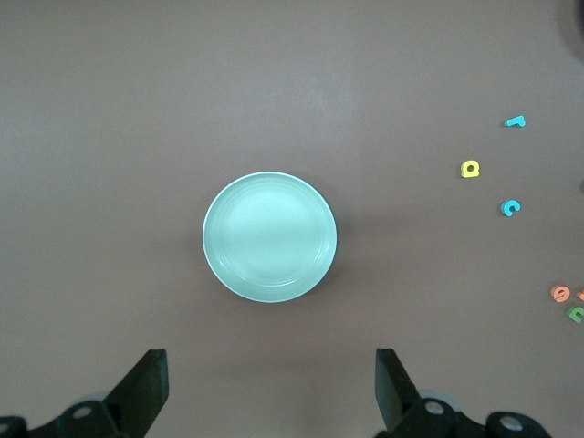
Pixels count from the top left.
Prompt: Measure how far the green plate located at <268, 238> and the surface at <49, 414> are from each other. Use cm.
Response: ~49 cm

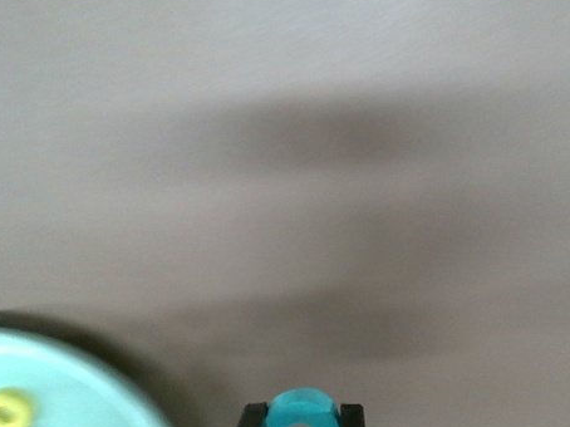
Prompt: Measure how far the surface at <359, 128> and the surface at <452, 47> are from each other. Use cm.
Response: ~5 cm

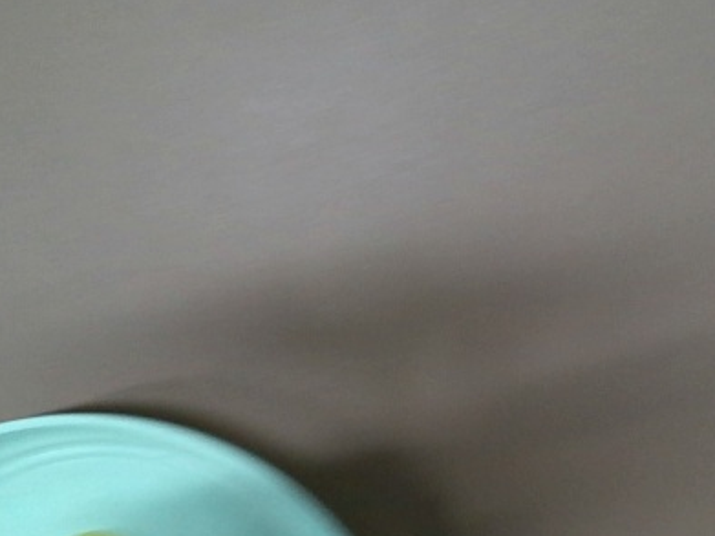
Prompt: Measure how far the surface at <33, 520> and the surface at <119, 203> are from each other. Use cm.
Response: ~11 cm

